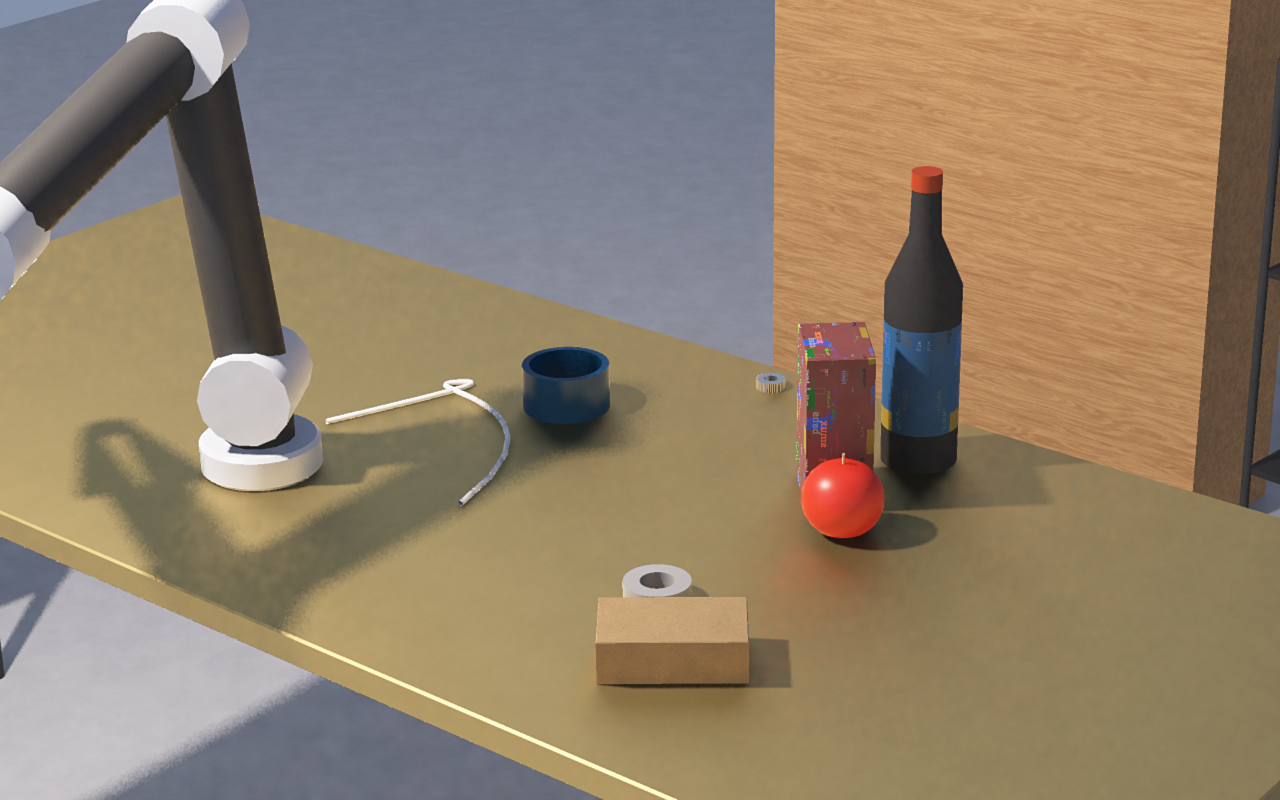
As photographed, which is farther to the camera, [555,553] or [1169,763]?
[555,553]

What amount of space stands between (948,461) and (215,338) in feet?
2.385

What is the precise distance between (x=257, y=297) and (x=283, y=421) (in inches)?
4.85

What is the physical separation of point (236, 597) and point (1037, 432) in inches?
93.69

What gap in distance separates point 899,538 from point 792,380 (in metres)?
0.381

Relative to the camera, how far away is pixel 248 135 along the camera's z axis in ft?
21.383

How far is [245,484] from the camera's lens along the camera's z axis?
2.591 meters

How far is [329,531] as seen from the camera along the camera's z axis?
2516 mm

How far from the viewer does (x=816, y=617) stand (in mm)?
2348

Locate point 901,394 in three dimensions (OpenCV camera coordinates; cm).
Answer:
(25.5, -0.5, 258.4)

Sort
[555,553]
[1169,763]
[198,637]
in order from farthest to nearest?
[198,637] → [555,553] → [1169,763]

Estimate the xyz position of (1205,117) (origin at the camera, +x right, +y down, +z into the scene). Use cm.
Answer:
(87.9, -43.9, 412.6)

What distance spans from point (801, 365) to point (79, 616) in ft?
6.808

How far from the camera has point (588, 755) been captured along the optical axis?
2142 millimetres

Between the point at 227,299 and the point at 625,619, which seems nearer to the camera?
the point at 625,619

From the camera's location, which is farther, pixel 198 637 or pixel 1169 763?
pixel 198 637

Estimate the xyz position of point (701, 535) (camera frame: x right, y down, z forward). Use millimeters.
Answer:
(58, 127, 2497)

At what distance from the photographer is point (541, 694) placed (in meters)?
2.232

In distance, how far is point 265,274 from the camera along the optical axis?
2.553m

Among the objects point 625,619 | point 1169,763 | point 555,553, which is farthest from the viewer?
point 555,553

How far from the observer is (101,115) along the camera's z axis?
2343 millimetres

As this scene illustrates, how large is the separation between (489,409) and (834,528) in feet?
1.524

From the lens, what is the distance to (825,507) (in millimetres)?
2451
